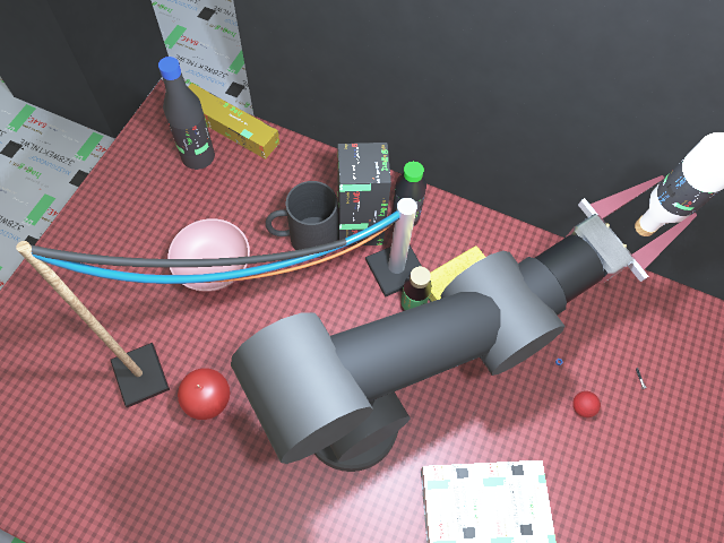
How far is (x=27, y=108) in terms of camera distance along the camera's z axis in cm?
205.6

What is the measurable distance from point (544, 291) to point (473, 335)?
0.12 meters

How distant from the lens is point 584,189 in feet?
4.85

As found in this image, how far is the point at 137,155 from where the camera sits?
120.2cm

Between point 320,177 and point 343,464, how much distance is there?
1.666 feet

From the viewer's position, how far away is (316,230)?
1.04 meters

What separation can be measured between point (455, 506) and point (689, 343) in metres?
0.47

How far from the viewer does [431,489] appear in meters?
0.94

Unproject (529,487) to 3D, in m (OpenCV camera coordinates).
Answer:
(0.236, 0.303, 0.942)

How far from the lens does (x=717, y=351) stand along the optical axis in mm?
1075

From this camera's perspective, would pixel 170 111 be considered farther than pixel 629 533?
Yes

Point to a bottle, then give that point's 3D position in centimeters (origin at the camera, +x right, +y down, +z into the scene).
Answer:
[687,186], at (40.3, -10.6, 83.1)

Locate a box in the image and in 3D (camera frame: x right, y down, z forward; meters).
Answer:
(362, 188), at (0.001, -0.121, 0.975)

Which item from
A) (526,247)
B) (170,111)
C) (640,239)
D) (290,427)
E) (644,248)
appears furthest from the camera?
(640,239)

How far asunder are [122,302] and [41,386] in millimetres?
172

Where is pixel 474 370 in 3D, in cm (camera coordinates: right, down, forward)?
(17.6, 15.5, 104.9)

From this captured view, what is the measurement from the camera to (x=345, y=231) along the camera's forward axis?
108.8 cm

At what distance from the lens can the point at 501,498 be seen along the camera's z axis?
36.79 inches

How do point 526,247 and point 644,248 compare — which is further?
point 526,247
